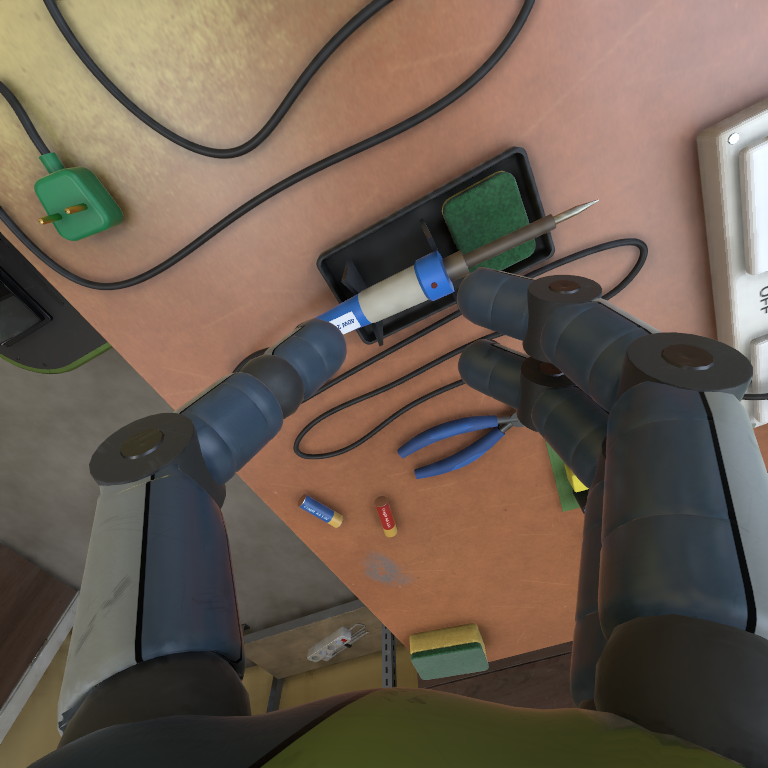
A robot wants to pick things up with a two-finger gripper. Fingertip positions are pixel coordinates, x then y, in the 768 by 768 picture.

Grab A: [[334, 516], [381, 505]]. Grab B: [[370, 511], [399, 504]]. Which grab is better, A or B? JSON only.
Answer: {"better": "B", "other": "finger_hits_object"}

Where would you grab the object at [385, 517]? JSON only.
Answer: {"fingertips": [[370, 516], [403, 510]]}

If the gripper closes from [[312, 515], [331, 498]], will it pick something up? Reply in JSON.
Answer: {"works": true}

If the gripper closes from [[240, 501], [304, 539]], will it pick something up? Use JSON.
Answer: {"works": false, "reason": "misses"}

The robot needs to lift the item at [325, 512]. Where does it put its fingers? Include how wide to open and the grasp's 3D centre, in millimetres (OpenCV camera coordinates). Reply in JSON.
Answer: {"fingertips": [[287, 487], [353, 525]], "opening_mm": 86, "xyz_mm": [-64, 128, 428]}

